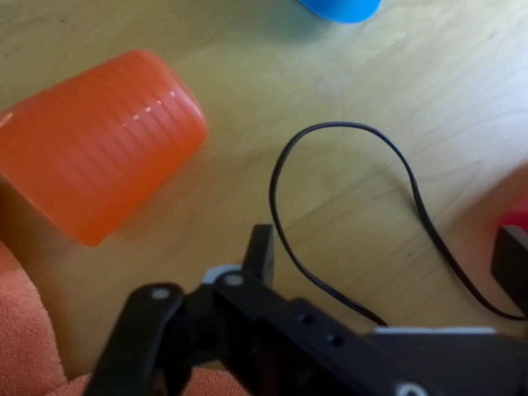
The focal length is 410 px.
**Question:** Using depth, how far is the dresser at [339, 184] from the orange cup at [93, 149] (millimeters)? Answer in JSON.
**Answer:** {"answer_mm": 142}

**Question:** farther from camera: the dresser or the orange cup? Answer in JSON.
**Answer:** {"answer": "dresser"}

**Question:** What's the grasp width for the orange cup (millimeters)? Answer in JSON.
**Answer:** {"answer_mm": 86}

